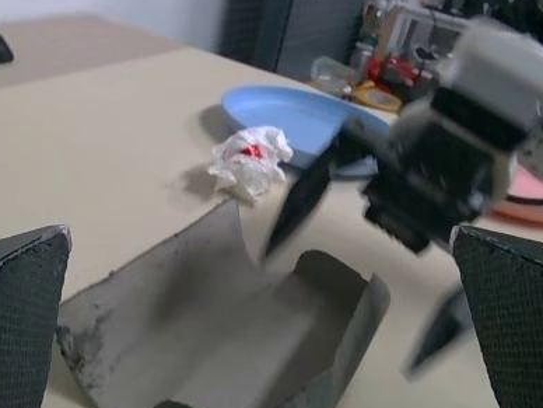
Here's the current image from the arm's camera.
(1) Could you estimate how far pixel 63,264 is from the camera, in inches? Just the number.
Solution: 3.9
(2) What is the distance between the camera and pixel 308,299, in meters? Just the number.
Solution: 0.327
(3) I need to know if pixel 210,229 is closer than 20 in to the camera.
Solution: Yep
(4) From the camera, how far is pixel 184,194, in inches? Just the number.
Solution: 16.4
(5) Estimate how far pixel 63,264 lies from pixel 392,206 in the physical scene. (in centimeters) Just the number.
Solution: 21.4
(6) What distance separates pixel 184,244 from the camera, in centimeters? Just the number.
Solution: 29.3
